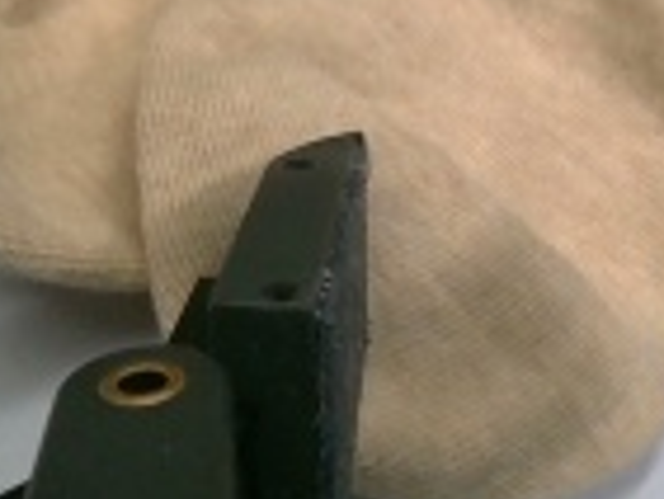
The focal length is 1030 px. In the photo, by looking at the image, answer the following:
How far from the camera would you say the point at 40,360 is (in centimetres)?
11.2

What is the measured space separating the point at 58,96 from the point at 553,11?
7.6cm

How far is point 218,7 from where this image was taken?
0.12 meters

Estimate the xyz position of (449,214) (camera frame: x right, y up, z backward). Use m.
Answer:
(0.012, 0.004, -0.104)

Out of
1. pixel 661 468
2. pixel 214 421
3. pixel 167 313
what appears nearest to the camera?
pixel 214 421

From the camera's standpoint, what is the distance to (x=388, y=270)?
101 mm

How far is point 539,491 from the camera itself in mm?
116

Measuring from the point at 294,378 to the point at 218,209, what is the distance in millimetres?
32

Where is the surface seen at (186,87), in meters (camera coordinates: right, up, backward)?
(-0.015, 0.017, -0.109)

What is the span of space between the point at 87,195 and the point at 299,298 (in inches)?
1.67

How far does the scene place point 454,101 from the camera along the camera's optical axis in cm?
13.9

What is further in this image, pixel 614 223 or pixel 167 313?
pixel 614 223

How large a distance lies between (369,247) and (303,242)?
20mm

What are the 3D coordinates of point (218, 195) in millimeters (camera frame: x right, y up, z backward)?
(-11, 5, -102)

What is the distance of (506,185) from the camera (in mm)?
129

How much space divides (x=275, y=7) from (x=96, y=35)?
0.078 ft

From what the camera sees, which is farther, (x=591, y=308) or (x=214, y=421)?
(x=591, y=308)

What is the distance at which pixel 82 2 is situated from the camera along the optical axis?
0.14 meters

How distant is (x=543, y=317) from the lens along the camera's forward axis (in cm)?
10.4

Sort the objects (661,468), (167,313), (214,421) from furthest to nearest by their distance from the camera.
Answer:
(661,468)
(167,313)
(214,421)

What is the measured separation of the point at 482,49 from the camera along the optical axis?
0.15 meters
